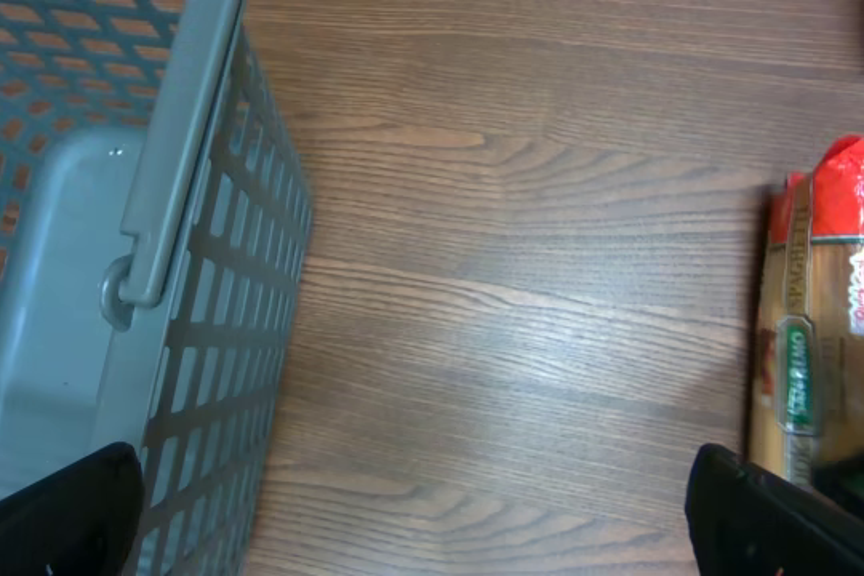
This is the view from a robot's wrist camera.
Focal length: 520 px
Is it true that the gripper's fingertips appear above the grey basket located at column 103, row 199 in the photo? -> no
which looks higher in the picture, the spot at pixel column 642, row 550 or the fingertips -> the fingertips
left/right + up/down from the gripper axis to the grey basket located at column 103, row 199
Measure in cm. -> left 26.1, down 5.3
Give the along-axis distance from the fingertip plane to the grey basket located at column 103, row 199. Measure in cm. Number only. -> 36.1
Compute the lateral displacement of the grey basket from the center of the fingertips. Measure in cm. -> left 26.1
